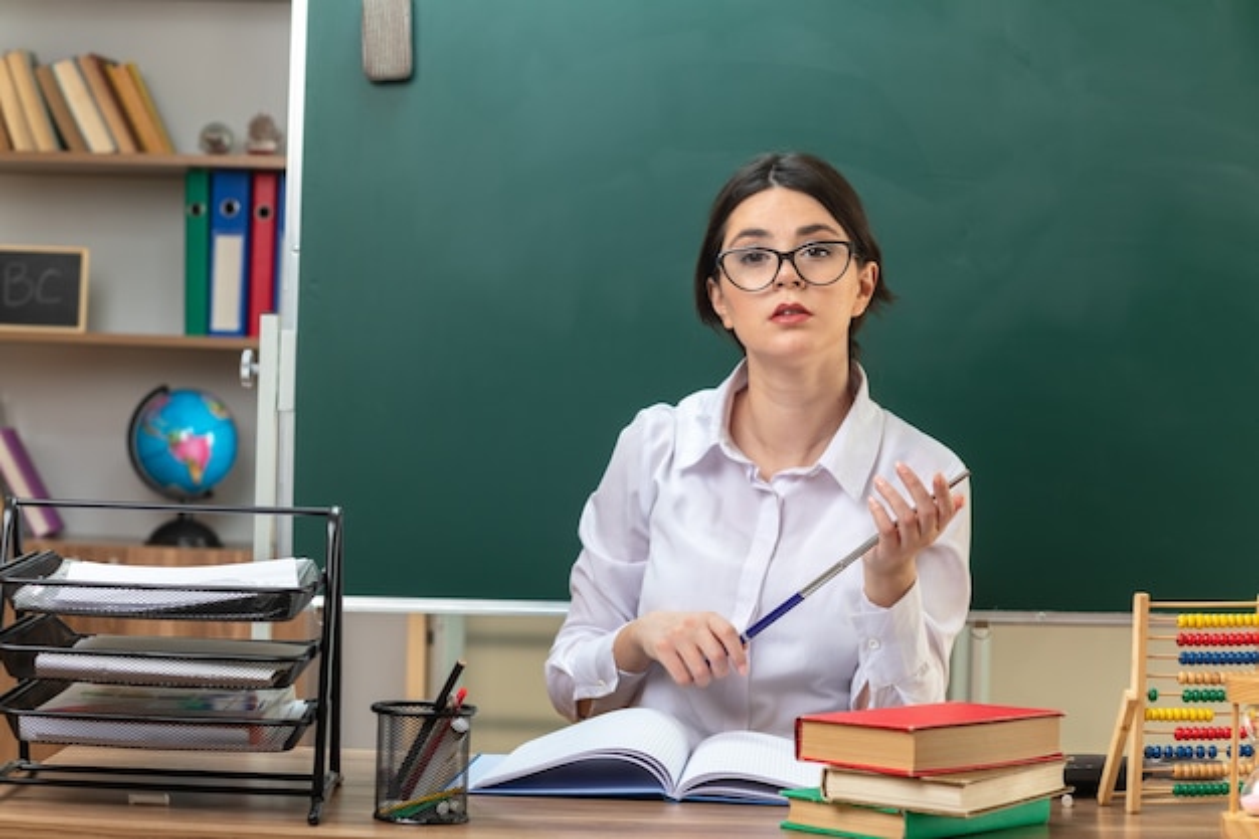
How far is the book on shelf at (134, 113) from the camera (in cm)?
401.2
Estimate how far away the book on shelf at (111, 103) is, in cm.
400.4
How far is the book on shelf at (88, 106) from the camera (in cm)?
398.0
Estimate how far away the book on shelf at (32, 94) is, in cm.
397.3
